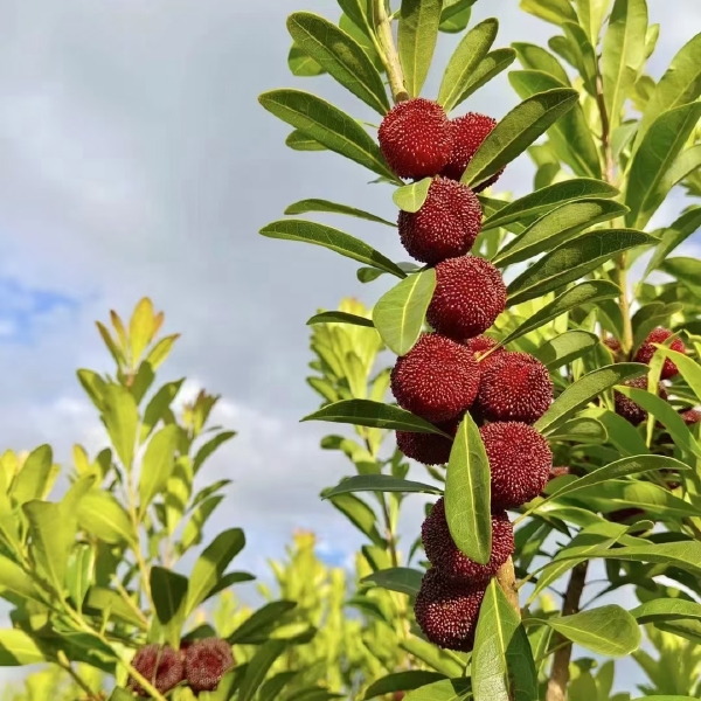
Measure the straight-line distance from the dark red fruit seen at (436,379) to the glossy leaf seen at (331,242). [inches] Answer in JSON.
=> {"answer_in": 2.4}
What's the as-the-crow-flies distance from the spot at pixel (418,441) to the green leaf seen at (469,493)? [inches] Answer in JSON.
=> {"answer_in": 1.7}
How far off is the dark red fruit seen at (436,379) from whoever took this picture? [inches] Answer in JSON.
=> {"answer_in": 14.5}
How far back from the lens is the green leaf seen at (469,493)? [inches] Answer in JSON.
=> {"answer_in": 13.8}
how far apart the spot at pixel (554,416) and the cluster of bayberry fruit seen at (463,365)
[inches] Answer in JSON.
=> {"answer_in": 1.7}
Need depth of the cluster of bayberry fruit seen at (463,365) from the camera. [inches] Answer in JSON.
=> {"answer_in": 14.8}
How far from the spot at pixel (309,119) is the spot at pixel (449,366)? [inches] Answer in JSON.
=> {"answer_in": 3.8}
